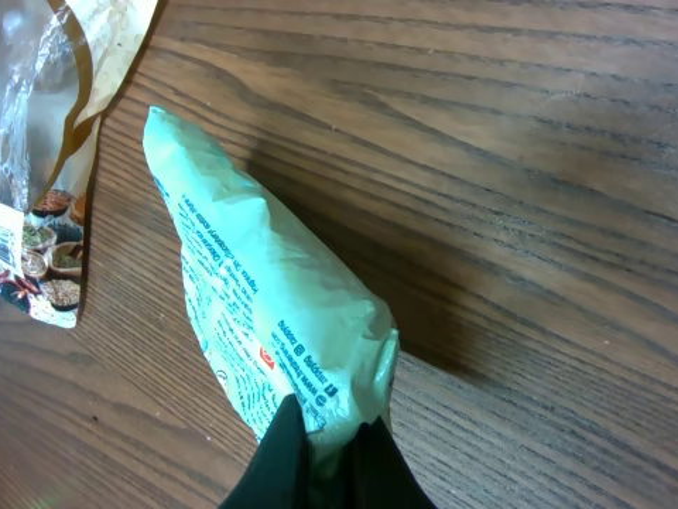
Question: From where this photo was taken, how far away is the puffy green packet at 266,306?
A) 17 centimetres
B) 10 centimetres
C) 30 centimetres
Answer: B

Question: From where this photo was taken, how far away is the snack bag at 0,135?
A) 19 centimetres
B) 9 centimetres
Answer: A

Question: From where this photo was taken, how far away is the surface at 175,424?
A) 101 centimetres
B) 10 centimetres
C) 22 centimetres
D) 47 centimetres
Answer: C

